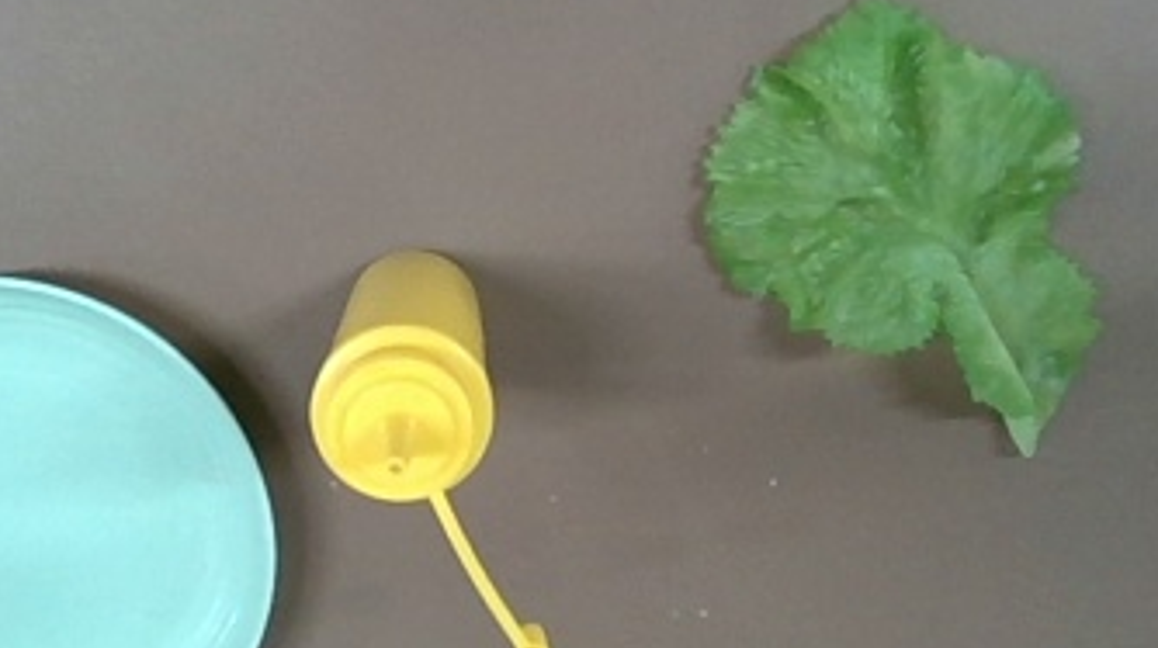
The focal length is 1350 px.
Which object has less sideways clearance from the picture's left border, the leaf or the yellow squeeze bottle seen at (400, 396)?
A: the leaf
B: the yellow squeeze bottle
B: the yellow squeeze bottle
If the arm must stay on the far side of the yellow squeeze bottle seen at (400, 396) from the leaf, which side of the yellow squeeze bottle seen at (400, 396) should it be on, left or right?
A: left
B: right
A: left
